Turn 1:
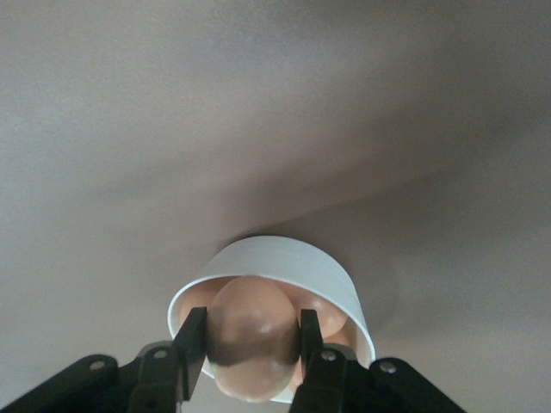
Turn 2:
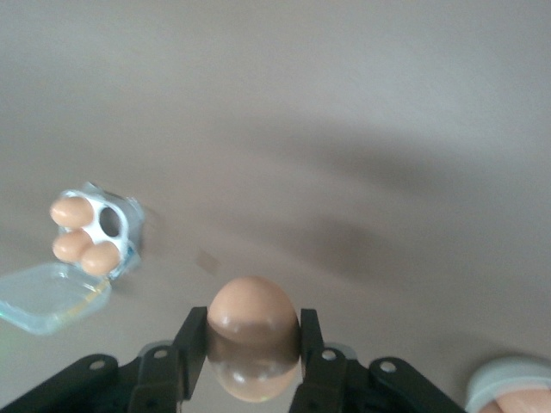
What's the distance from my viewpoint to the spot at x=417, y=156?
Roughly 30.5 cm from the viewpoint.
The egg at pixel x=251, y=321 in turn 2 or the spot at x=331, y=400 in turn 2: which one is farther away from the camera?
The egg at pixel x=251, y=321 in turn 2, it's more distant.
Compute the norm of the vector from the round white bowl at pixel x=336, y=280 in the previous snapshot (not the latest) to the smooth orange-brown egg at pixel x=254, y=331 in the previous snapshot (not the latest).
Best guess: 5.7 cm.
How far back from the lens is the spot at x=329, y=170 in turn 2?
Looks like 33.4 cm.
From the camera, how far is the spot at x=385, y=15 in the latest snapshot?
Roughly 28.8 cm from the viewpoint.
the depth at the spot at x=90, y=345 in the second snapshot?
It's 51.7 cm away.
